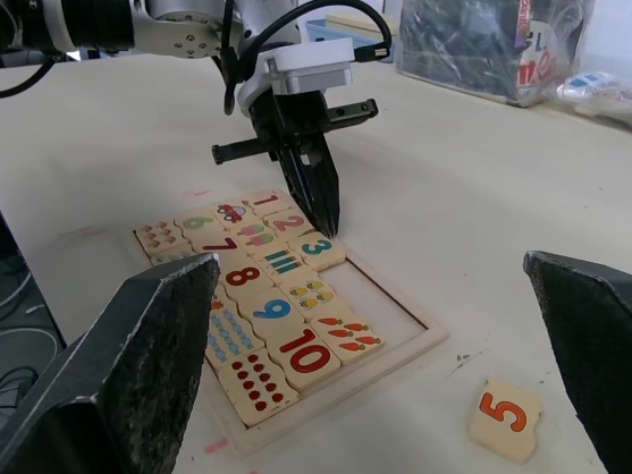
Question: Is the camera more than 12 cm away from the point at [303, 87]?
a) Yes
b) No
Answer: a)

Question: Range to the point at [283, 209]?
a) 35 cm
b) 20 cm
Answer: a)

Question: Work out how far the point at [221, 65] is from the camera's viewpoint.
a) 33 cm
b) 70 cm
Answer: a)

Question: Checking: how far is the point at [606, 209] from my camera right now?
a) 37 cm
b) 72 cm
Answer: a)

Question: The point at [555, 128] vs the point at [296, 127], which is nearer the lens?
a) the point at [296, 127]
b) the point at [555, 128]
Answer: a)

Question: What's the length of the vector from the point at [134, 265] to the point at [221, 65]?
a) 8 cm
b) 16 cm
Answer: b)

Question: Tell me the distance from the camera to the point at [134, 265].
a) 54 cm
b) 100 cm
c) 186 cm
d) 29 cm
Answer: d)

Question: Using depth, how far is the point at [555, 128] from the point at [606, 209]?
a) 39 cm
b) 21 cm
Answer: b)

